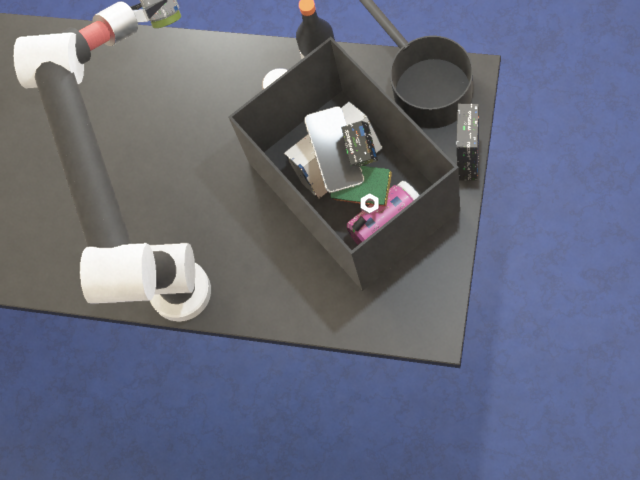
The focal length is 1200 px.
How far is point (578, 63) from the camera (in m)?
3.547
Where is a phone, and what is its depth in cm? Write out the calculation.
Pixel: (332, 150)
Edge pixels: (322, 111), (345, 187)
Size in the image = √((345 - 322)² + (187 - 111)²) = 79 px
True size ≈ 15.7 cm
Depth = focal length × true size / size in the image = 1200 × 15.7 / 79 = 238.5 cm
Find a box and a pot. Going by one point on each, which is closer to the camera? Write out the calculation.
Box: at (359, 143), depth ≈ 228.0 cm
Pot: at (427, 75), depth ≈ 255.2 cm
Comparison: 228.0 < 255.2
Closer: box
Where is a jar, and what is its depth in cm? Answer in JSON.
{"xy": [163, 13], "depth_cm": 237.6}
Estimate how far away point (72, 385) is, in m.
3.398
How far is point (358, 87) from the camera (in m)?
2.435
